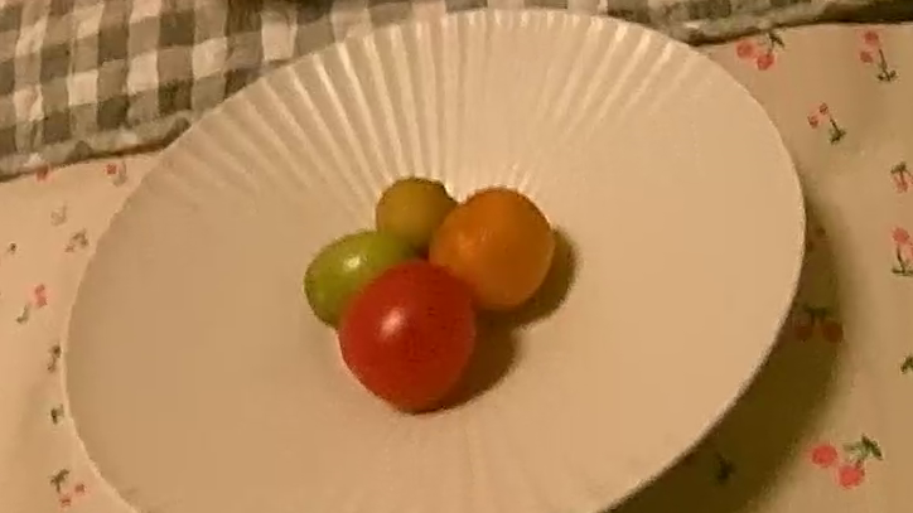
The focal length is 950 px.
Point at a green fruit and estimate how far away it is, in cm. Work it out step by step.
Location: (334, 277)
Opposite edges: (309, 304), (389, 234)
Size in the image = sqrt((389 - 309)^2 + (304 - 234)^2) = 106 px
Actual size: about 3.2 cm
Distance from the camera = focal length * actual size / size in the image = 950 * 3.2 / 106 = 28.7 cm
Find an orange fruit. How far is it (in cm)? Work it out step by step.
Location: (496, 237)
Opposite edges: (455, 207), (540, 285)
Size in the image = sqrt((540 - 455)^2 + (285 - 207)^2) = 115 px
Actual size: about 3.3 cm
Distance from the camera = focal length * actual size / size in the image = 950 * 3.3 / 115 = 27.3 cm
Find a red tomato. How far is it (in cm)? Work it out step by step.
Location: (411, 328)
Opposite edges: (372, 391), (450, 273)
Size in the image = sqrt((450 - 372)^2 + (391 - 273)^2) = 141 px
Actual size: about 3.8 cm
Distance from the camera = focal length * actual size / size in the image = 950 * 3.8 / 141 = 25.6 cm
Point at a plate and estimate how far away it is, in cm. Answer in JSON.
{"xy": [216, 409], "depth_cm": 26.9}
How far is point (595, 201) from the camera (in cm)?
27.9
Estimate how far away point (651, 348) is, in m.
0.230
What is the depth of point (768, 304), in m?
0.205
